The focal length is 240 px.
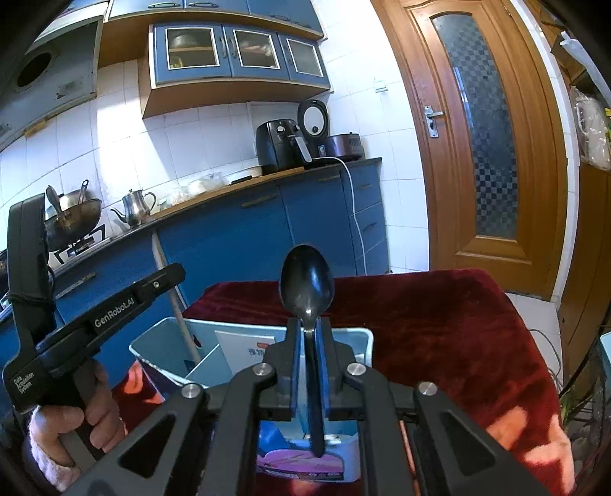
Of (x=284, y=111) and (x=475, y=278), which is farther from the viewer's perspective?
(x=284, y=111)

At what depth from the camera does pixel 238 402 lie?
5.9 centimetres

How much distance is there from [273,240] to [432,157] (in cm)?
94.8

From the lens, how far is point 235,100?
1.053 m

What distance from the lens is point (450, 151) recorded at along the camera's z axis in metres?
0.937

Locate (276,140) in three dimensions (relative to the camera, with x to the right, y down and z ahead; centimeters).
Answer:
(-14.3, -59.5, 100.2)

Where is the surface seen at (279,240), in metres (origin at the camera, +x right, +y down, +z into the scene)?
(-0.099, -0.092, 0.861)

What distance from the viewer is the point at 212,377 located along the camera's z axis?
0.537 ft

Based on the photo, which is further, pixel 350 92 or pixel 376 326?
pixel 350 92

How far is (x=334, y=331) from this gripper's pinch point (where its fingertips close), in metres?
0.021

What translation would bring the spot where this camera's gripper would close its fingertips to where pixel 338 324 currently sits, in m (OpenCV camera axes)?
(0.044, 0.045, 0.182)

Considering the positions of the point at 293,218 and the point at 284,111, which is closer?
the point at 293,218

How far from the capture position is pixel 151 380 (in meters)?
0.140

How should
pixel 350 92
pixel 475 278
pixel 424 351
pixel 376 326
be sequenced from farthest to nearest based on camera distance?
pixel 350 92 → pixel 475 278 → pixel 376 326 → pixel 424 351

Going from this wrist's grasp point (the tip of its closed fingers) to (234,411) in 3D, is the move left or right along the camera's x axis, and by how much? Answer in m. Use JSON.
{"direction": "left", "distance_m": 0.022}

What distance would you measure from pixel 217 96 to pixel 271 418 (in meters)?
1.330

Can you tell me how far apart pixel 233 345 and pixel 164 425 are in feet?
0.423

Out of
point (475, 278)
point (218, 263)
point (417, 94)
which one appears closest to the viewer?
point (475, 278)

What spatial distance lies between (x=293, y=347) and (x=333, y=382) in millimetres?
26

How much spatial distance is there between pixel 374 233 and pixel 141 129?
1.413m

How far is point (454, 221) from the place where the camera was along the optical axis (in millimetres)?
1095

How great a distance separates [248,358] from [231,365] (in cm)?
2.4

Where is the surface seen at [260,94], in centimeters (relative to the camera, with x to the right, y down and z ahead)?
(-26.2, -97.7, 105.7)

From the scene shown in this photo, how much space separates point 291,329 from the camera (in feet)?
0.351

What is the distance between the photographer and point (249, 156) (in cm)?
123.9

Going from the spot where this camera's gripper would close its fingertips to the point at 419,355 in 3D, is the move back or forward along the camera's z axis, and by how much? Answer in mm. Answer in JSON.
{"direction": "forward", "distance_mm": 93}

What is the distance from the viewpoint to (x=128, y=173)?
0.798m
